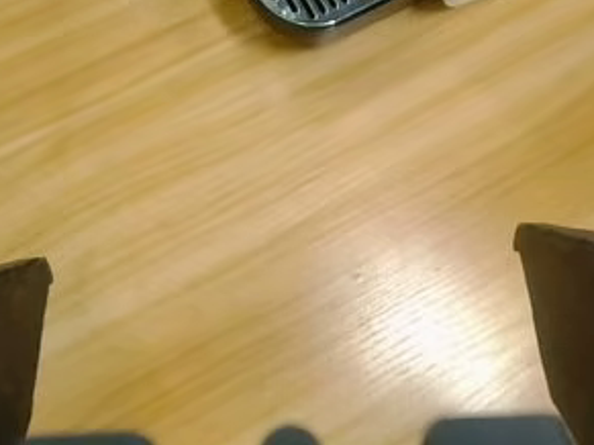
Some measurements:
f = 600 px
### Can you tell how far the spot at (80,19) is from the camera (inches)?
12

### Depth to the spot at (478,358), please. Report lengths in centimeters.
30

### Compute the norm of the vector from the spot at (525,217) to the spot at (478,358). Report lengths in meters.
0.08

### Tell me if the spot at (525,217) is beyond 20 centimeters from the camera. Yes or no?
yes

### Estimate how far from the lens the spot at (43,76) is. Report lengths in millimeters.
286

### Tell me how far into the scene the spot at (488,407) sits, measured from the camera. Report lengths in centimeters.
30

